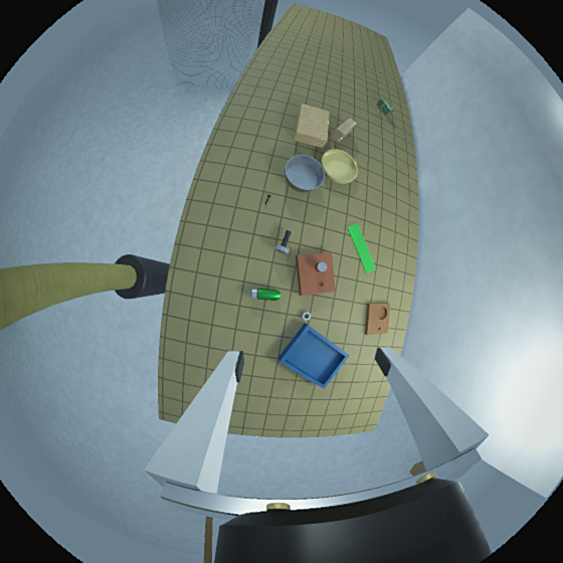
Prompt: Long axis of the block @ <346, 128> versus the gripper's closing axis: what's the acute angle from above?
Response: About 51 degrees

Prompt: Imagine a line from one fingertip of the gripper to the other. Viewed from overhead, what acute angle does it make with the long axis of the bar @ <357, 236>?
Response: About 65 degrees

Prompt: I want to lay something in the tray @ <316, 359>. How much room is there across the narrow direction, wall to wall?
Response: About 3 in

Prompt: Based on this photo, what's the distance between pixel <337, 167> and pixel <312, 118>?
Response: About 5 in

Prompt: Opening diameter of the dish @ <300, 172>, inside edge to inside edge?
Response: About 3 in

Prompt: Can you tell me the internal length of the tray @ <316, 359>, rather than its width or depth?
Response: About 4 in

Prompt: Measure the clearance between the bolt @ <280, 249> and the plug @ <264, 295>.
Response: About 3 in

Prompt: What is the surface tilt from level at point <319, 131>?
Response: About 0 degrees

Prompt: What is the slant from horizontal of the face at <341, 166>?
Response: About 0 degrees

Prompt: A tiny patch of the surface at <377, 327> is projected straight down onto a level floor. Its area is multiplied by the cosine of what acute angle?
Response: About 0 degrees

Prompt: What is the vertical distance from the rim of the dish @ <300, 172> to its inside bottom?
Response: About 1 in

